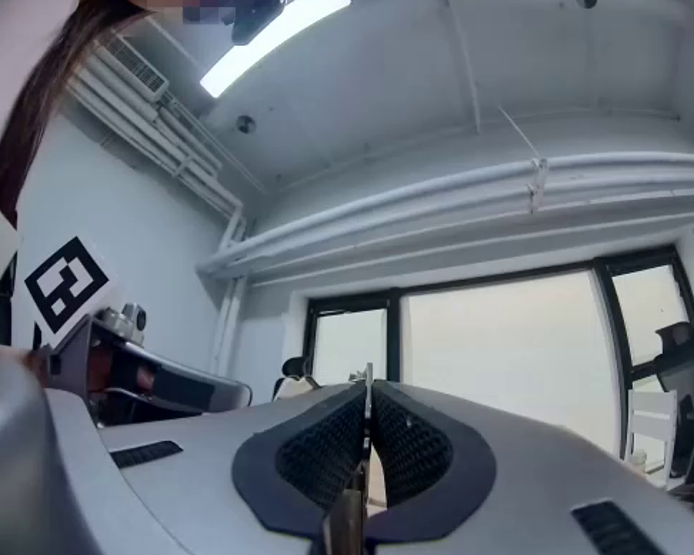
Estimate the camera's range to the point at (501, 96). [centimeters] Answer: 130.3
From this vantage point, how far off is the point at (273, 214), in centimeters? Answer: 260.4
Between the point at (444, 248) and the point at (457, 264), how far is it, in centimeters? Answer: 15.8
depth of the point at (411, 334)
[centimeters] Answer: 166.4
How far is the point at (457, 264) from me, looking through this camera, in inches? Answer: 52.8
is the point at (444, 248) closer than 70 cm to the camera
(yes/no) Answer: No.
